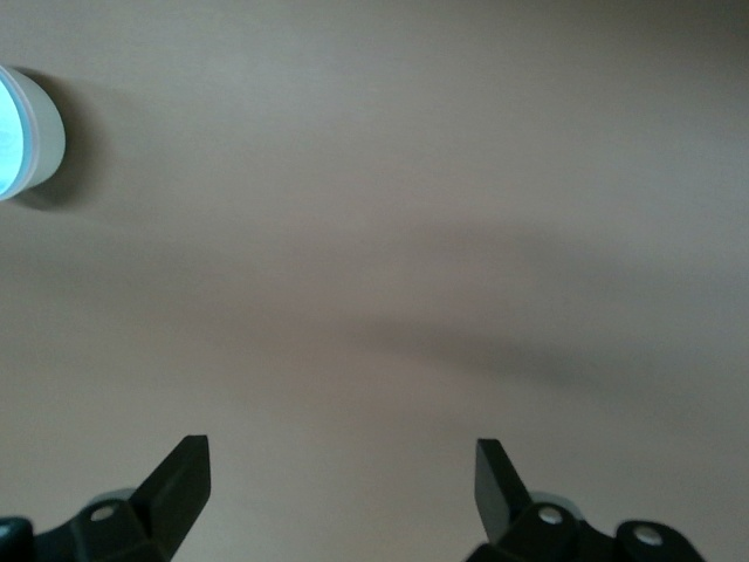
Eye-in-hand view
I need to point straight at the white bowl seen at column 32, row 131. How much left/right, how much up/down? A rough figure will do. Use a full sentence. For the TCP to aim directly at the white bowl seen at column 32, row 131, the required in-plane correction is 26 cm to the left and 16 cm up.
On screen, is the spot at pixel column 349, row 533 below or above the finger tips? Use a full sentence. The spot at pixel column 349, row 533 appears below the finger tips in the picture.
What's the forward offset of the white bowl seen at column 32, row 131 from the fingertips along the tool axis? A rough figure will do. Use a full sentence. The fingertips would draw level with the white bowl seen at column 32, row 131 after a forward move of 21 cm.
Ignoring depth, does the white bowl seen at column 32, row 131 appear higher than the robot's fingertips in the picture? Yes.
